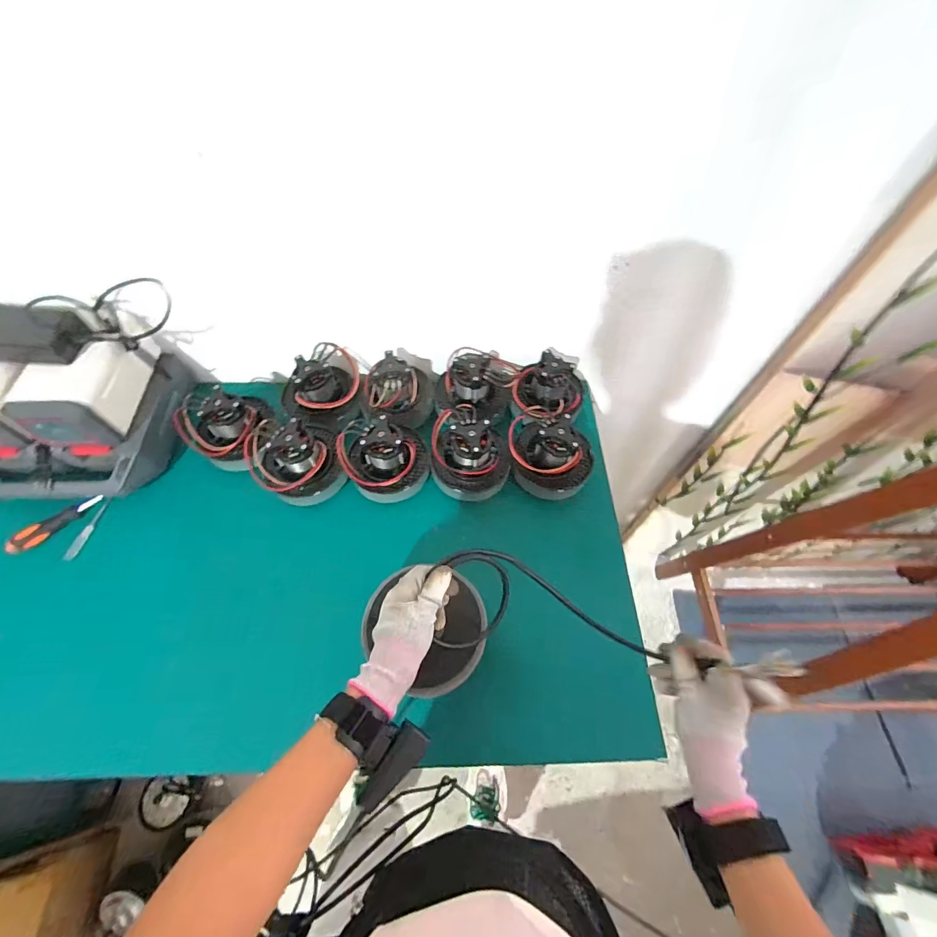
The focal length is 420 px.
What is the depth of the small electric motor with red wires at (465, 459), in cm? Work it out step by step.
Endpoints: (470, 405), (470, 502)
True size ≈ 15.0 cm
Apparent size = 502 - 405 = 97 px
Depth = focal length * true size / apparent size = 420 * 15.0 / 97 = 64.9 cm
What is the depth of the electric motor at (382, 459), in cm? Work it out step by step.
Endpoints: (337, 458), (428, 458)
True size ≈ 14.1 cm
Apparent size = 428 - 337 = 91 px
Depth = focal length * true size / apparent size = 420 * 14.1 / 91 = 65.1 cm
